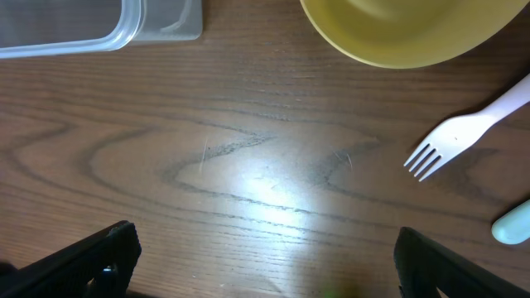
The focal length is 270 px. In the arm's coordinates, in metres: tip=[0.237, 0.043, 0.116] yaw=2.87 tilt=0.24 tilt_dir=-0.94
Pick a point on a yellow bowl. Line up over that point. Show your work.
Yellow bowl: pixel (394, 33)
Going straight down, the gripper lands at: (293, 147)
Offset right in the image ≈ 0.064 m
Offset up in the image ≈ 0.084 m
Image right, in the arm's axes = (cos(yaw), sin(yaw)) = (cos(2.87), sin(2.87)) = (-0.963, 0.268)
Image up, in the arm's axes = (-sin(yaw), cos(yaw)) = (-0.268, -0.963)
Move = offset right × image right + offset up × image up = 0.064 × (-0.963, 0.268) + 0.084 × (-0.268, -0.963) = (-0.084, -0.064) m
New position = tip + move = (0.237, 0.043) + (-0.084, -0.064) = (0.153, -0.021) m
Length of the move = √((-0.084)² + (-0.064)²) = 0.106 m
Lined up before the move (within 0.02 m)? 0.106 ≥ 0.02, so no
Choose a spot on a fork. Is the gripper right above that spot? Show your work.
Fork: pixel (455, 135)
Going straight down, the gripper lands at: (293, 147)
Offset right in the image ≈ 0.112 m
Offset up in the image ≈ 0.018 m
Image right, in the arm's axes = (cos(yaw), sin(yaw)) = (cos(2.87), sin(2.87)) = (-0.963, 0.268)
Image up, in the arm's axes = (-sin(yaw), cos(yaw)) = (-0.268, -0.963)
Move = offset right × image right + offset up × image up = 0.112 × (-0.963, 0.268) + 0.018 × (-0.268, -0.963) = (-0.113, 0.013) m
New position = tip + move = (0.237, 0.043) + (-0.113, 0.013) = (0.124, 0.056) m
Length of the move = √((-0.113)² + 0.013²) = 0.114 m
Lined up (within 0.02 m)? 0.114 ≥ 0.02, so no
